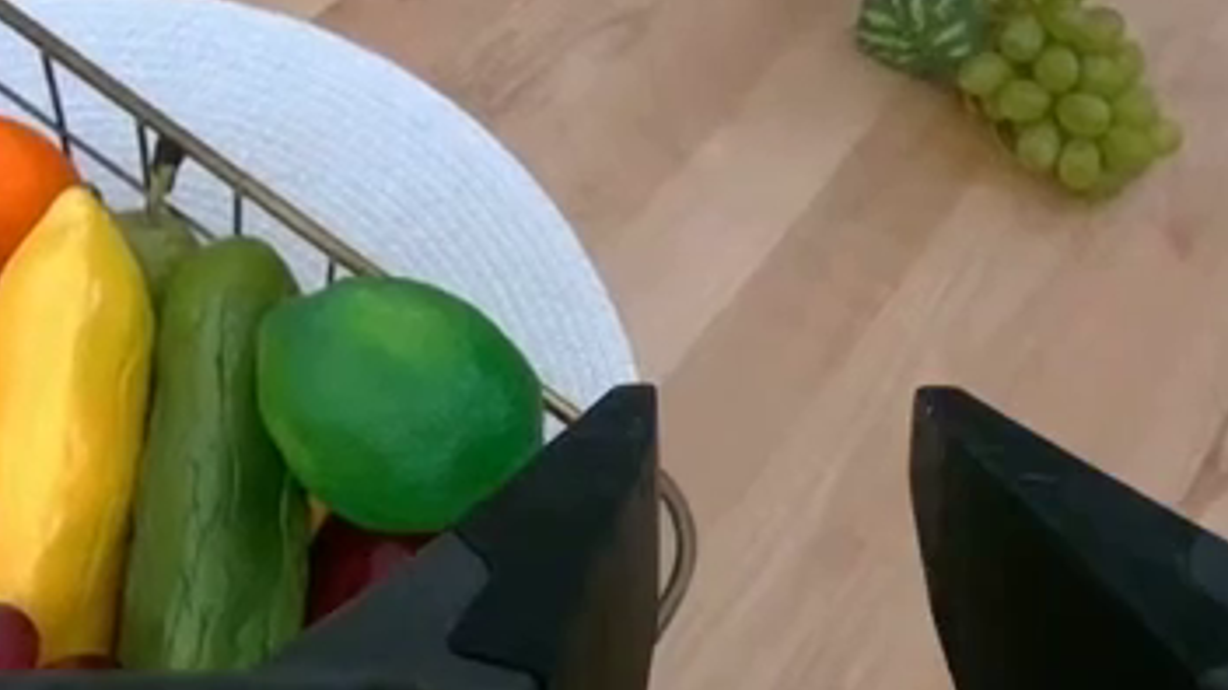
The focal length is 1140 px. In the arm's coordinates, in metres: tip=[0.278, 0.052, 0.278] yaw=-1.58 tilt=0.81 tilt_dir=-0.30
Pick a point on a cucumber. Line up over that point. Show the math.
Cucumber: at (222, 509)
Going straight down, the gripper lands at: (459, 653)
Offset right in the image ≈ -0.065 m
Offset up in the image ≈ 0.020 m
Image right, in the arm's axes = (cos(yaw), sin(yaw)) = (cos(-1.58), sin(-1.58)) = (-0.009, -1.000)
Image up, in the arm's axes = (-sin(yaw), cos(yaw)) = (1.000, -0.009)
Move = offset right * image right + offset up * image up = -0.065 * (-0.009, -1.000) + 0.020 * (1.000, -0.009) = (0.021, 0.065) m
New position = tip + move = (0.278, 0.052) + (0.021, 0.065) = (0.299, 0.117) m
Distance to move = sqrt(0.021^2 + 0.065^2) = 0.068 m
Already lined up (within 0.02 m)? 0.068 >= 0.02, so no
